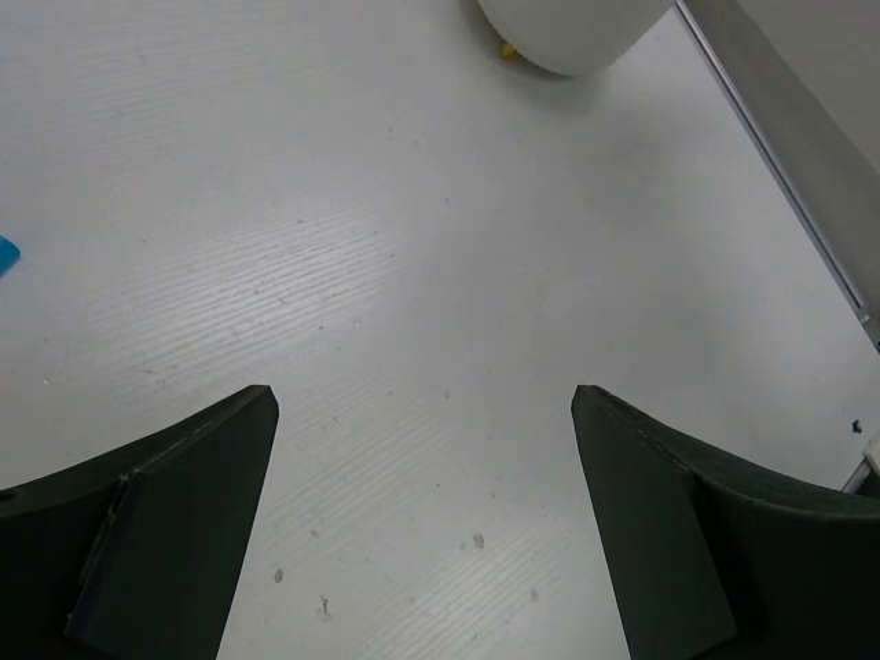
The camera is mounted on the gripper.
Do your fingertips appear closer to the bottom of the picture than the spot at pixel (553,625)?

no

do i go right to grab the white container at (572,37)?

yes

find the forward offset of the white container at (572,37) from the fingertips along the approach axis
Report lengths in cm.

32.0

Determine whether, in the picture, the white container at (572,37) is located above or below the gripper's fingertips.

above

